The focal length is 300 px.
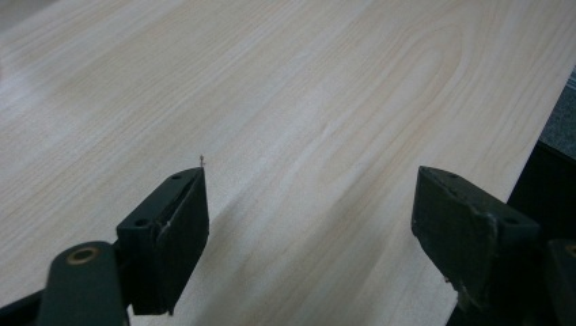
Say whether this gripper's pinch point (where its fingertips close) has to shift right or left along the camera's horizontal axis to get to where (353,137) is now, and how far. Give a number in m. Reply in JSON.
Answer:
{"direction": "right", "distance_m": 0.020}

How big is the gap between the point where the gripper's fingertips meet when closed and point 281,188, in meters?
0.016

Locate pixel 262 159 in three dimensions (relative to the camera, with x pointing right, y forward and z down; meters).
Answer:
(-0.011, 0.128, -0.002)

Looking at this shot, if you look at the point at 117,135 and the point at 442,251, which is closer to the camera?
the point at 442,251

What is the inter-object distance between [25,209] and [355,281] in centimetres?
13.1

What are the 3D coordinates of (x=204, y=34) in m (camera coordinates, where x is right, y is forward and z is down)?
(-0.044, 0.156, -0.068)

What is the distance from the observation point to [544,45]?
0.165 meters

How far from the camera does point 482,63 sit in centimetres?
15.8

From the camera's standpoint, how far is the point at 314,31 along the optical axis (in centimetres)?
16.1

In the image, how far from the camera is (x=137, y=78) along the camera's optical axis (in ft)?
0.467

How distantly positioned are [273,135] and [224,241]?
50mm

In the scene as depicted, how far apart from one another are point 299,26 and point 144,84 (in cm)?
8.7

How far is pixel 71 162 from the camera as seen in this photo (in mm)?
123

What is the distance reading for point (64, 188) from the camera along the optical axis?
119 mm

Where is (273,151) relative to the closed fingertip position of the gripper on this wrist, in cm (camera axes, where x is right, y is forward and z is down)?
(-1.6, 1.7, -1.3)

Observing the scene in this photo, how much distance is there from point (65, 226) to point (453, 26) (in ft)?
0.705

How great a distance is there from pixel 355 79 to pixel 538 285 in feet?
0.370

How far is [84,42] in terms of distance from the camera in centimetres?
15.0

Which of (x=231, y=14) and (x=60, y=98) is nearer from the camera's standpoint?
(x=60, y=98)

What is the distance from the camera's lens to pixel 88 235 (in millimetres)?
112

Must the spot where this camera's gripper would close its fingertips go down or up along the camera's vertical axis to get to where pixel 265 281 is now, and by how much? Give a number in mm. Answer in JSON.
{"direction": "down", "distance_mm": 36}

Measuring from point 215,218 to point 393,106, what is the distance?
0.097 meters

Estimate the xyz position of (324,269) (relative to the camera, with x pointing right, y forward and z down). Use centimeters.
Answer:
(1.3, 11.1, 4.0)

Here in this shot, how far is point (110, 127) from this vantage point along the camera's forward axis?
13.1 cm

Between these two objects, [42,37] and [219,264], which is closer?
[219,264]

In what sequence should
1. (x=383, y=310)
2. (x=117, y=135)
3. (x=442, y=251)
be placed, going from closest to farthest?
(x=442, y=251) < (x=383, y=310) < (x=117, y=135)

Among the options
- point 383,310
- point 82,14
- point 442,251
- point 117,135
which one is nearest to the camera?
point 442,251
